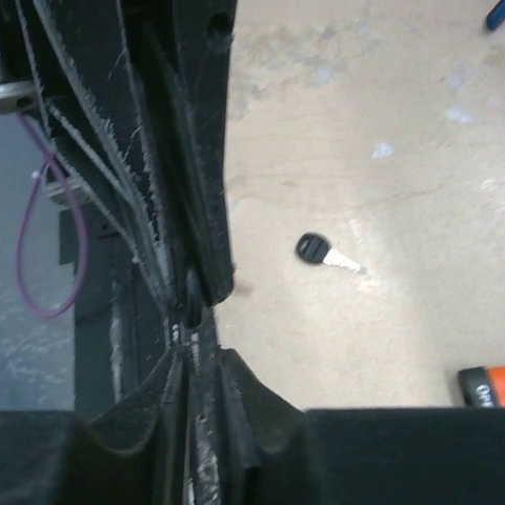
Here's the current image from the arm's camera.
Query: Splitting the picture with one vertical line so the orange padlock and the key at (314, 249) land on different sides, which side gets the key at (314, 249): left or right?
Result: left
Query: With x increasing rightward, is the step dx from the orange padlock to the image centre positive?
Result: no
